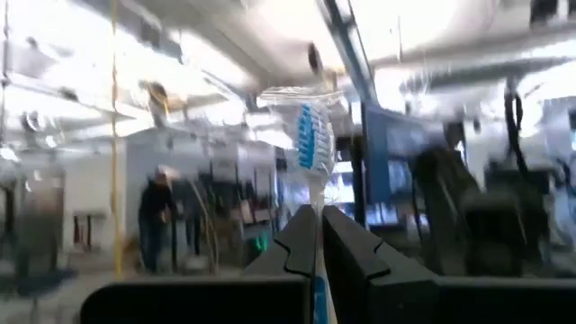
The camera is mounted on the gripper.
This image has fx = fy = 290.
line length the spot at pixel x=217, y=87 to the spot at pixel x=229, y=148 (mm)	1029
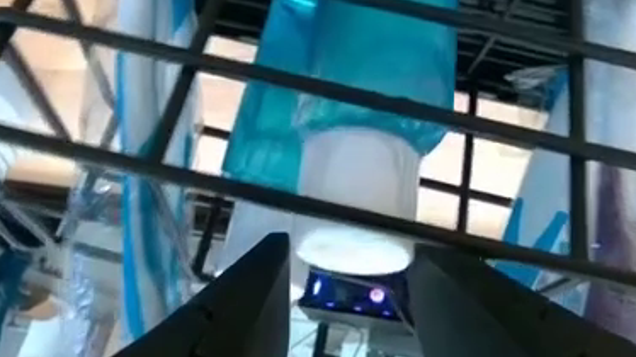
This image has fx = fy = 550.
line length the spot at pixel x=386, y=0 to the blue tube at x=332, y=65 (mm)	17
